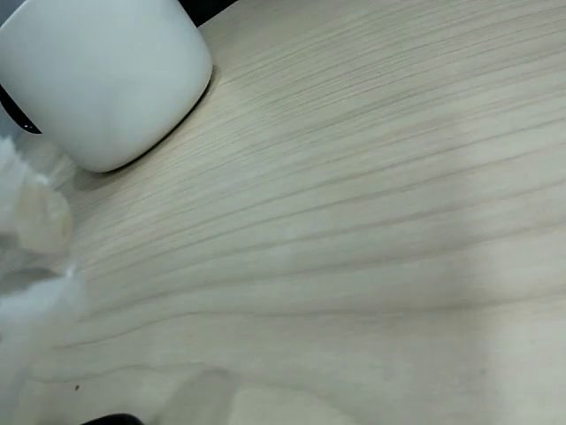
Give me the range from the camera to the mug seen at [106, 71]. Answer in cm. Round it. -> 15 cm
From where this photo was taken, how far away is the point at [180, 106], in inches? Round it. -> 7 in
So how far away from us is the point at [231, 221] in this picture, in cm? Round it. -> 12 cm
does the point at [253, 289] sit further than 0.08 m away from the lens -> Yep
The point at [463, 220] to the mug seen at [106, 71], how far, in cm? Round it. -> 12 cm
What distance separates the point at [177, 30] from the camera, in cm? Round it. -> 17 cm
